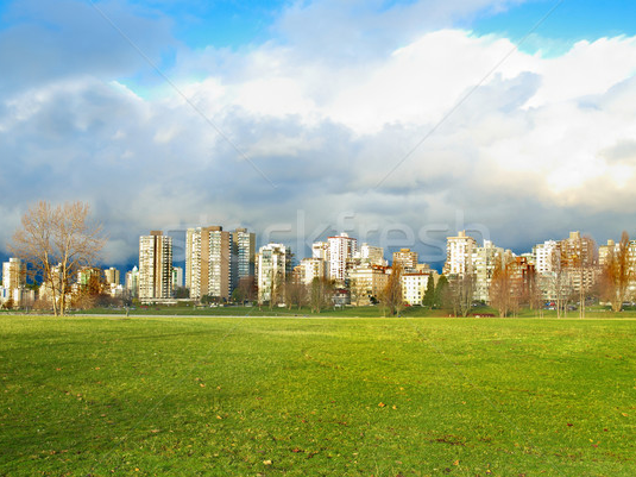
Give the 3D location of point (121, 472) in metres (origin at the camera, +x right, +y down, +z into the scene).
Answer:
(-3.27, 3.91, 8.88)

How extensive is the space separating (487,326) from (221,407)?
2621cm

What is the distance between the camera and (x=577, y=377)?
18.6 meters

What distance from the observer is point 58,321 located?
101ft

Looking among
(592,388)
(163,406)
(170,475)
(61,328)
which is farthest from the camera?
(61,328)

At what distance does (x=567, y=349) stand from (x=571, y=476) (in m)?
16.4

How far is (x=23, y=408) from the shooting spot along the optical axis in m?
12.2

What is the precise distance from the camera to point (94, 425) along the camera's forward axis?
446 inches

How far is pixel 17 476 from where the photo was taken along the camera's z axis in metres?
8.52

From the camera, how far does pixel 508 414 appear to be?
13.6m

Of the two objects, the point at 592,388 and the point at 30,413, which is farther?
the point at 592,388

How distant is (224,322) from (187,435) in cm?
2784

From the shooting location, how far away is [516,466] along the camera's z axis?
9.90 m

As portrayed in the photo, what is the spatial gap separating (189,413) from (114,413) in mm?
1685

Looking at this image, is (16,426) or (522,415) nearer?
(16,426)

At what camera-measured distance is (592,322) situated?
41.2 metres

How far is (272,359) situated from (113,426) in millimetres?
9157

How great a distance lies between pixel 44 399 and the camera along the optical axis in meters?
13.1

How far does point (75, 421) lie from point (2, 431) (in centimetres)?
137

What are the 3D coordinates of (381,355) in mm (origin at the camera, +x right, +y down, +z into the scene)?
(2625, 4857, 22014)

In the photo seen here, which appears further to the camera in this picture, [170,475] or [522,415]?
[522,415]

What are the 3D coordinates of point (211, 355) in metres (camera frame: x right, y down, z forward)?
(-4.12, 4.50, 20.47)

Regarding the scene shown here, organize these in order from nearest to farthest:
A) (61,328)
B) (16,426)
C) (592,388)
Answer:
1. (16,426)
2. (592,388)
3. (61,328)
